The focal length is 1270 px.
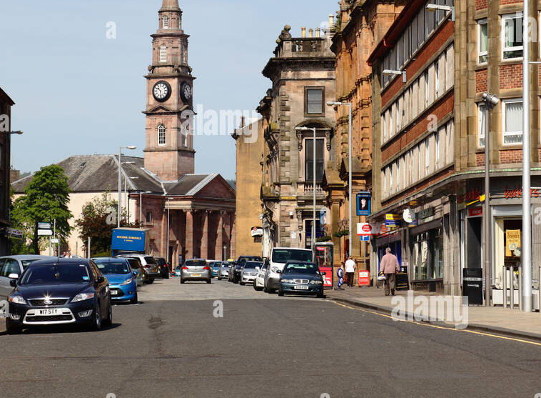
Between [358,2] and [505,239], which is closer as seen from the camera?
[505,239]

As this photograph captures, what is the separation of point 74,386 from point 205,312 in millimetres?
19007

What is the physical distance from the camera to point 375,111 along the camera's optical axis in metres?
73.8

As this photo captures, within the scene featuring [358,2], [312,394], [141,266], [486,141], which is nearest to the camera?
[312,394]

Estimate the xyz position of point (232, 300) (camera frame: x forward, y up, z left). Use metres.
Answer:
(43.65, -3.48, 1.31)

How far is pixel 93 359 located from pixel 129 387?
4.14 m

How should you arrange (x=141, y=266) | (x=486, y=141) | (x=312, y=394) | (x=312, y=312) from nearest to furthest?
(x=312, y=394), (x=312, y=312), (x=486, y=141), (x=141, y=266)

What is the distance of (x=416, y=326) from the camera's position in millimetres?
26101

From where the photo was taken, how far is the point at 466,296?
122 feet

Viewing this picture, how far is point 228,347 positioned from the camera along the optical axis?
19873 mm

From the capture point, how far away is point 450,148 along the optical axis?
48.3 metres

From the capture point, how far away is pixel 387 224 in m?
65.4

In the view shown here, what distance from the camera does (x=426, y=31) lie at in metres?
54.5

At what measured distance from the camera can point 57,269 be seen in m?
25.0

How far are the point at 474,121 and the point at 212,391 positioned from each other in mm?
31898

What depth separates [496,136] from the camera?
42859 mm

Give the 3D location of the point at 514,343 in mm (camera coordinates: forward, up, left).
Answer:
(21335, -2392, -4057)

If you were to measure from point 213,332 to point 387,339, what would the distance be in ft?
11.8

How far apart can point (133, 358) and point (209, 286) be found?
2030 inches

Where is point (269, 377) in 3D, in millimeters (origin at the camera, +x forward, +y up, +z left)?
(14869, -2080, 14)

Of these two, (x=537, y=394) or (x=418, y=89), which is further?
(x=418, y=89)

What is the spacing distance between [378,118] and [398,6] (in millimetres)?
6528

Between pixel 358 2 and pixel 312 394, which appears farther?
pixel 358 2
